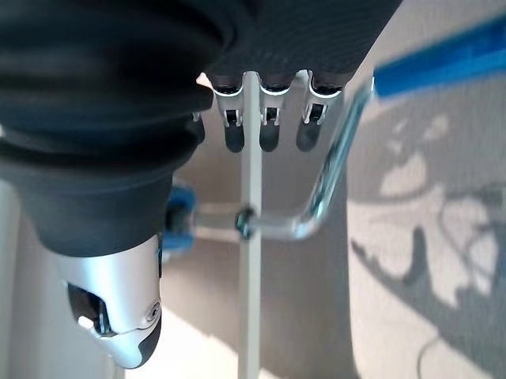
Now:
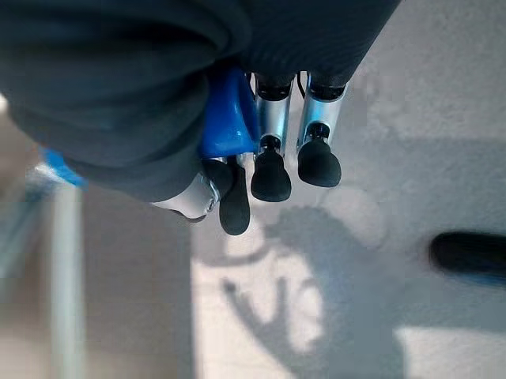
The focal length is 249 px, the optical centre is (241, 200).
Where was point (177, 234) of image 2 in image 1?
[307, 196]
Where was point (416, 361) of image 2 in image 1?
out of view
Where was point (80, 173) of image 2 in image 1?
on the gripper
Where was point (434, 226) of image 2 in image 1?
out of view
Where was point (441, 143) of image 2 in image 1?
out of view
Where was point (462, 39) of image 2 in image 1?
out of view
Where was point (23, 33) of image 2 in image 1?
on the gripper
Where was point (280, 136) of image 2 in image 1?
moved
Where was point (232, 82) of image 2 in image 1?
moved
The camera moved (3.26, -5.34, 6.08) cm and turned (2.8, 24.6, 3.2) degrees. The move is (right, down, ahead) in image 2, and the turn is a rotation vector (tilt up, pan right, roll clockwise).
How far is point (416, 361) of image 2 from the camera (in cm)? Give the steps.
Same point in image 1: out of view, so can't triangulate
Depth ≈ 37.4 cm
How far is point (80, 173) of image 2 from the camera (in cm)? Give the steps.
Same point in image 1: it moves with the camera, so can't triangulate
Depth ≈ 6.7 cm
